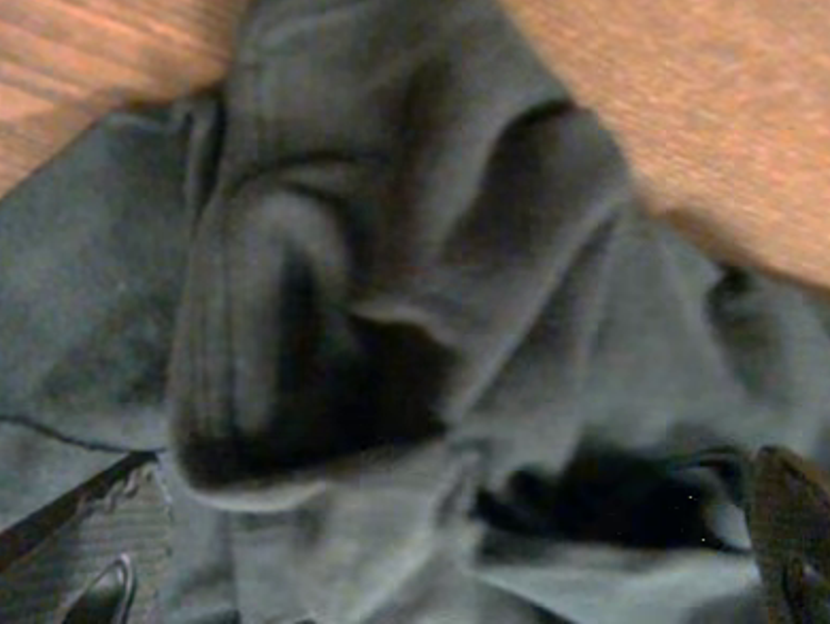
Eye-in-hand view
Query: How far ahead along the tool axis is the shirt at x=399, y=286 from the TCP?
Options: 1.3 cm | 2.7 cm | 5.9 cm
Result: 5.9 cm
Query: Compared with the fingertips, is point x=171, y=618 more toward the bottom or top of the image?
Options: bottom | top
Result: bottom
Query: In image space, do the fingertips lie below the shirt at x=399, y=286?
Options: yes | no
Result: yes
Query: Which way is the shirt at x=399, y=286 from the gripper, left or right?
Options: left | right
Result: left
